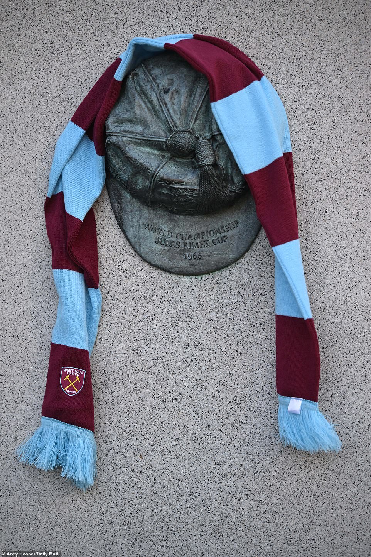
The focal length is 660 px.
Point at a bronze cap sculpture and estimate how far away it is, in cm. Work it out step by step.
Position in the image: (175, 172)
Edges: (143, 61), (205, 272)
Apparent size = √((205 − 143)² + (272 − 61)²) = 220 px
Actual size ≈ 36.2 cm
Depth = focal length × actual size ÷ apparent size = 660 × 36.2 ÷ 220 = 108.6 cm
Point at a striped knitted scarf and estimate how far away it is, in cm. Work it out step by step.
Position in the image: (80, 265)
Edges: (90, 486), (220, 41)
Apparent size = √((220 − 90)² + (486 − 41)²) = 464 px
Actual size ≈ 76.0 cm
Depth = focal length × actual size ÷ apparent size = 660 × 76.0 ÷ 464 = 108.1 cm
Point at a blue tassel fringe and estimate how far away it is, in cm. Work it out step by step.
Position in the image: (61, 451)
Edges: (29, 437), (95, 464)
Apparent size = √((95 − 29)² + (464 − 437)²) = 71 px
Actual size ≈ 11.6 cm
Depth = focal length × actual size ÷ apparent size = 660 × 11.6 ÷ 71 = 107.8 cm
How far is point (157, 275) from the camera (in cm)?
113.4
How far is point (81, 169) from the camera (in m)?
1.127
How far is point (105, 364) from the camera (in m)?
1.132
